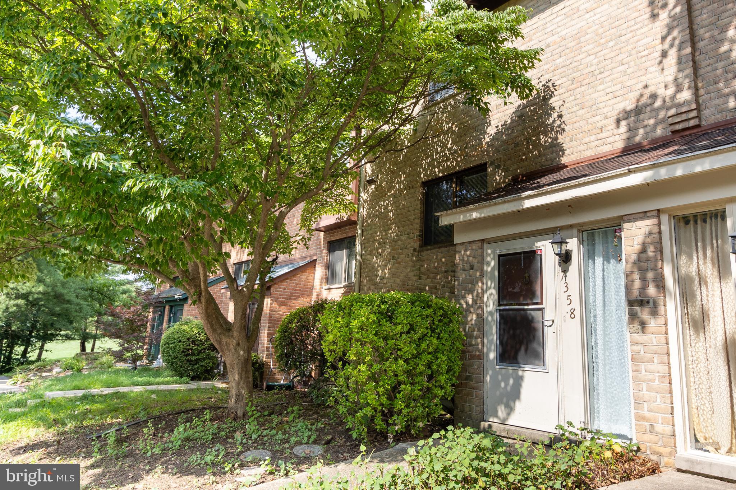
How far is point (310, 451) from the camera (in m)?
5.957
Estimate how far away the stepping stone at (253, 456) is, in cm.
587.1
